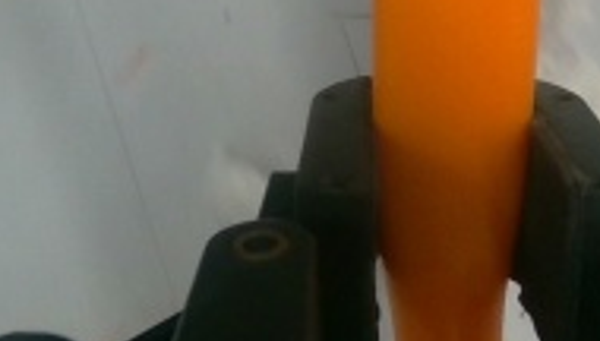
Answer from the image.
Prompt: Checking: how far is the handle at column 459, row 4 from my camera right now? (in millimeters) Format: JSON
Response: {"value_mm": 81}

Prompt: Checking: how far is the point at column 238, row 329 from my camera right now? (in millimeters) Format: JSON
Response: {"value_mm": 62}

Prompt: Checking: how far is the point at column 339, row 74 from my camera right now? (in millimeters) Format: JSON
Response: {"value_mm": 202}

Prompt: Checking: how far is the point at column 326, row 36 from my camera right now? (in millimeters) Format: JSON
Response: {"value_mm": 203}

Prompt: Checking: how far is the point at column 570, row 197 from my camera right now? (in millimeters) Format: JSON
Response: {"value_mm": 74}

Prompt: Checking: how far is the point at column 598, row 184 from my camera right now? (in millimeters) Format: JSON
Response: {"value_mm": 74}

